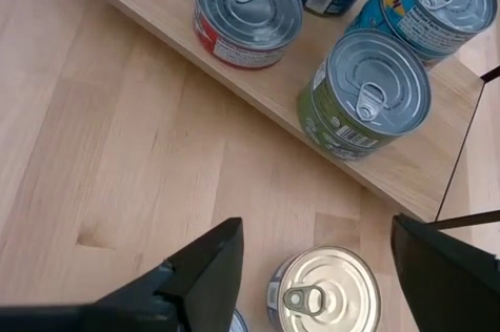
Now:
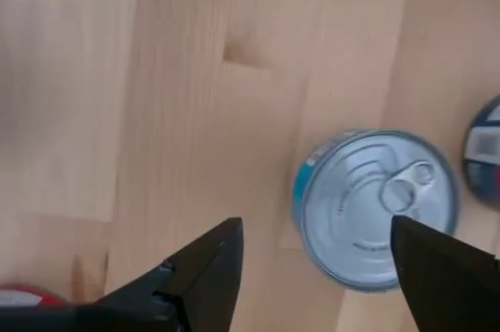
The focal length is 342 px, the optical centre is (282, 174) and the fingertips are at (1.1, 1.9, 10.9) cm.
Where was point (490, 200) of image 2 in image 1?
out of view
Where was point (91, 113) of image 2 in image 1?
out of view
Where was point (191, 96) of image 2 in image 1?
[44, 271]
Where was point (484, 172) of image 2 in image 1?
[274, 316]
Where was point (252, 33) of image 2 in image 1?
[100, 223]
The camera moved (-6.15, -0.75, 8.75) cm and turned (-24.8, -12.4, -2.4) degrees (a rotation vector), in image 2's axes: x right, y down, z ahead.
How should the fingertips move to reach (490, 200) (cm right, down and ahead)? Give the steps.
In image 1: out of view, so can't triangulate
Depth by eye ≈ 19.6 cm
Right of the camera = (x - centre x) · depth / focal length = (490 - 282) · 19.6 / 342 = 11.9 cm
Down from the camera = (y - centre y) · depth / focal length = (200 - 174) · 19.6 / 342 = 1.5 cm
From the fingertips = (right, down, depth) - fingertips = (11.9, 1.5, 19.6) - (1.1, 1.9, 10.9) = (10.8, -0.4, 8.7) cm
Between the fingers? no
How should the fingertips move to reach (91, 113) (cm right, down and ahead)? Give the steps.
In image 1: out of view, so can't triangulate
Depth by eye ≈ 17.7 cm
Right of the camera = (x - centre x) · depth / focal length = (91 - 282) · 17.7 / 342 = -9.9 cm
Down from the camera = (y - centre y) · depth / focal length = (113 - 174) · 17.7 / 342 = -3.2 cm
From the fingertips = (right, down, depth) - fingertips = (-9.9, -3.2, 17.7) - (1.1, 1.9, 10.9) = (-11.0, -5.1, 6.8) cm
Between the fingers? no
